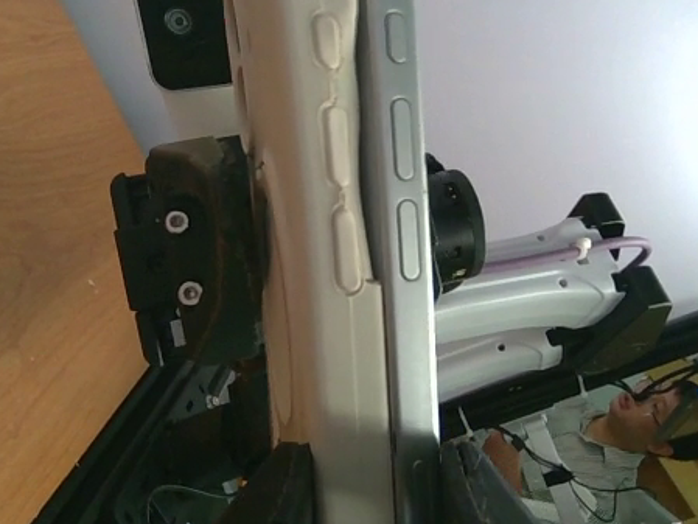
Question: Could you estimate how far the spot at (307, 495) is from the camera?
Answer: 81 mm

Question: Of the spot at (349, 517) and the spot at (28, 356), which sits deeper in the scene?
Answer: The spot at (28, 356)

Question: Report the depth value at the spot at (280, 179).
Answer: 82 mm

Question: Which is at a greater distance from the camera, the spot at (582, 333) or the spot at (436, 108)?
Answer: The spot at (436, 108)

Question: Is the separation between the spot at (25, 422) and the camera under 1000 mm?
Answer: Yes

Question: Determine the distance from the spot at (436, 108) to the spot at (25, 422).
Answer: 534 mm

